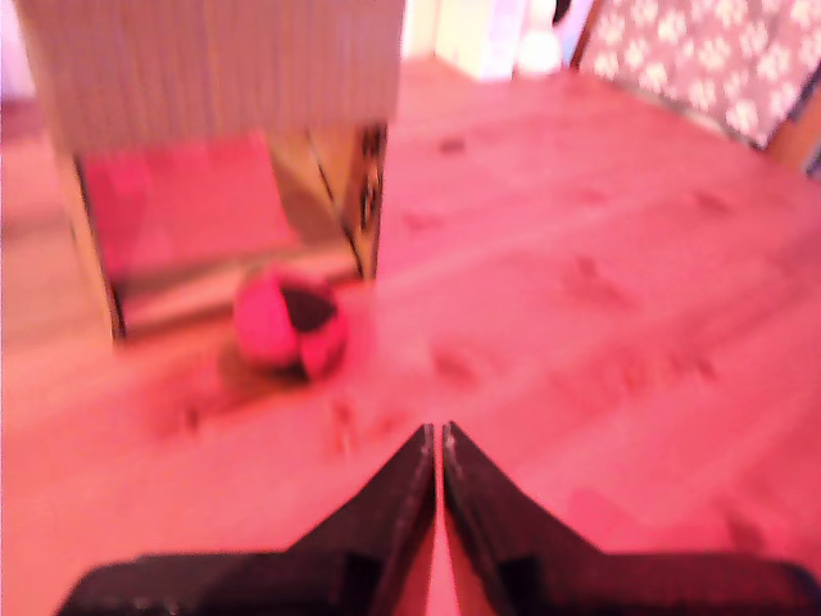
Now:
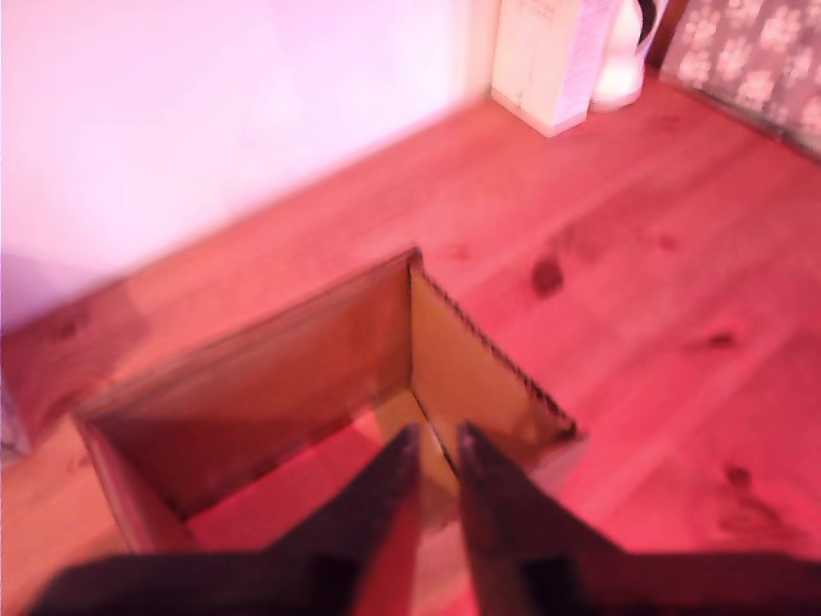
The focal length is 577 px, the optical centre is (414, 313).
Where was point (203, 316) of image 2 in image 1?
hidden
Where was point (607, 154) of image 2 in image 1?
[523, 101]
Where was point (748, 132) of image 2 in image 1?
[644, 107]
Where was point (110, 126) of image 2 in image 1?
out of view
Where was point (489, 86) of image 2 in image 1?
[433, 51]
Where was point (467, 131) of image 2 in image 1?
[409, 73]
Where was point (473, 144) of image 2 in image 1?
[412, 79]
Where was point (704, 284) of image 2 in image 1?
[582, 172]
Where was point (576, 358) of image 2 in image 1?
[460, 192]
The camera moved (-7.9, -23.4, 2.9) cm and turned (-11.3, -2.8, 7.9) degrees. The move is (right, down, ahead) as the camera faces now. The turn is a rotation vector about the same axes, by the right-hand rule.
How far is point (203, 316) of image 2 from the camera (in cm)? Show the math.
Match in image 1: hidden, so can't triangulate
Estimated depth ~ 46.1 cm
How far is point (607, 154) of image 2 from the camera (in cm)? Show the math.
Match in image 1: (523, 101)
Lens distortion: small
With the camera's turn undone = (523, 101) rotated by (11.3, 2.8, -7.9) degrees = (523, -60)
Disparity in y = -60 - 154 = -214 px
Pixels from centre = -60 - 313 = -373 px
Depth = (focal length * move down - pixels from centre * move ahead) / disparity = (577 * (-23.4) - (-373) * 2.9) / (-214) = (-13501.8 - (-1081.7)) / (-214) = -12420.1 / (-214) = 58.0 cm
